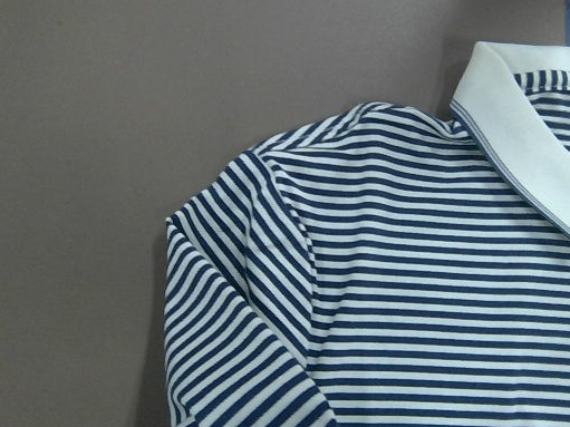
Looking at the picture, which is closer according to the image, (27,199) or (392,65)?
(27,199)

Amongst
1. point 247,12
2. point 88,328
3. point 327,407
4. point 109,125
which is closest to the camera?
point 327,407

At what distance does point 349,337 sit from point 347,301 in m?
0.016

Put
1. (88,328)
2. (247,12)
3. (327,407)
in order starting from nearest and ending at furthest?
(327,407), (88,328), (247,12)

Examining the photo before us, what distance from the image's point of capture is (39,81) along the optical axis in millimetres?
249

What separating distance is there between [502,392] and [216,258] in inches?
5.77

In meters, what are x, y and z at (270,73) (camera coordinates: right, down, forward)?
(-0.007, -0.072, 0.265)

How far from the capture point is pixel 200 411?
0.193m

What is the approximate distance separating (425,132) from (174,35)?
0.449 feet

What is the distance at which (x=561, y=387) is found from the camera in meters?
0.243

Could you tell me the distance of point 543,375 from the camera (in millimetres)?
244

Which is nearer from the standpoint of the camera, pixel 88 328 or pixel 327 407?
pixel 327 407

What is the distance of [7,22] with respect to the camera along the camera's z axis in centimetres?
25.4

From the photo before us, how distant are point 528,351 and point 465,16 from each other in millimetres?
184

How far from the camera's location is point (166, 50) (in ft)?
0.855

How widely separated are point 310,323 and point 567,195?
5.78 inches

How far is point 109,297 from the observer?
23.1 centimetres

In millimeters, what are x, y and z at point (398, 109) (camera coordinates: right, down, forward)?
(58, -53, 260)

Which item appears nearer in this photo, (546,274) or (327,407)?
(327,407)

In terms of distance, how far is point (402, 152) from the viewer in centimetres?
25.9

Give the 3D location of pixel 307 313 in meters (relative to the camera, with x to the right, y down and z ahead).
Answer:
(0.010, 0.045, 0.235)

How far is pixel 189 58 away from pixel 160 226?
8.7 centimetres

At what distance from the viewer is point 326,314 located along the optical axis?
0.784 ft
